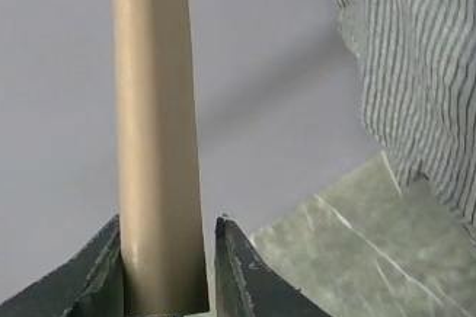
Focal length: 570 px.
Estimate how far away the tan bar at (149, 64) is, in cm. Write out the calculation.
Real size ≈ 1.8 cm
Endpoints: (116, 66), (192, 62)
Size in the image = √((192 − 116)² + (66 − 62)²) = 76 px
Distance = focal length × real size / size in the image = 570 × 1.8 / 76 = 13.5 cm
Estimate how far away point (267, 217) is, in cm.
64.7
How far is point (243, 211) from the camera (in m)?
0.622
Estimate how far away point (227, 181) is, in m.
0.577
